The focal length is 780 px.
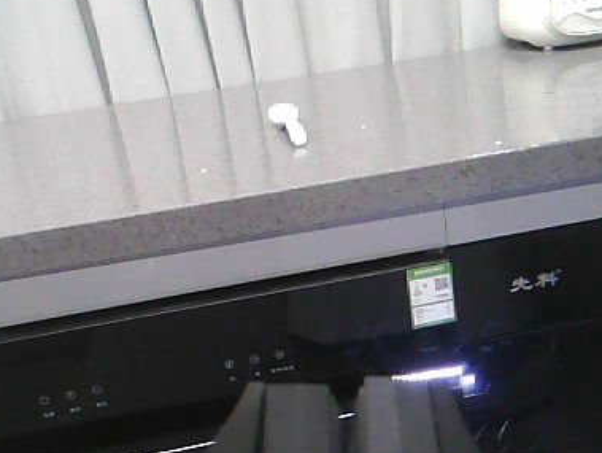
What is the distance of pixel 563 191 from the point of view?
2.473 ft

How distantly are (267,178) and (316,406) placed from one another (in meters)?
0.67

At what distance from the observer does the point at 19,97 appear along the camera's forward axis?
1.33 m

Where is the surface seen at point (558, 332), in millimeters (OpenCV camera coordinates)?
(269, 112, 809)

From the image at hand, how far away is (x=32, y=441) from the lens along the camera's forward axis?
0.78 metres

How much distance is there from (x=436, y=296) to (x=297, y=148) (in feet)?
0.73

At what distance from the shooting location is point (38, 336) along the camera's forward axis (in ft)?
2.46

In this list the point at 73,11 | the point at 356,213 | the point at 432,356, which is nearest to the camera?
the point at 356,213

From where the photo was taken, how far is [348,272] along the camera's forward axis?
761 millimetres

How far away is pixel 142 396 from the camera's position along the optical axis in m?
0.78

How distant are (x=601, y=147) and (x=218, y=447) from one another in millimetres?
707

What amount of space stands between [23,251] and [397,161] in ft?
1.16

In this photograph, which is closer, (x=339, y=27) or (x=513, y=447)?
(x=513, y=447)

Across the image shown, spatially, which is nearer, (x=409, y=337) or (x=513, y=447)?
(x=409, y=337)

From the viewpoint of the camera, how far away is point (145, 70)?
1.31 m

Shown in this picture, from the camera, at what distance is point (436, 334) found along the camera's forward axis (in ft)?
2.59

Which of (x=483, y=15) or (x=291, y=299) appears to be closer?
(x=291, y=299)

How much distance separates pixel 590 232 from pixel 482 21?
0.64 meters

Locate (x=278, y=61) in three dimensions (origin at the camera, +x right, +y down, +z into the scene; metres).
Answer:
(-0.037, -0.275, 1.318)

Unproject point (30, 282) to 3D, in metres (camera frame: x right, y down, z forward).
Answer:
(-0.247, 0.052, 0.742)

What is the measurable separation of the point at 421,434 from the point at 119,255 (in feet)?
2.18

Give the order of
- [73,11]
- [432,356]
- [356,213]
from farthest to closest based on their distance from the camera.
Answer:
[73,11], [432,356], [356,213]

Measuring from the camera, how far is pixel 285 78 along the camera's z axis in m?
1.32
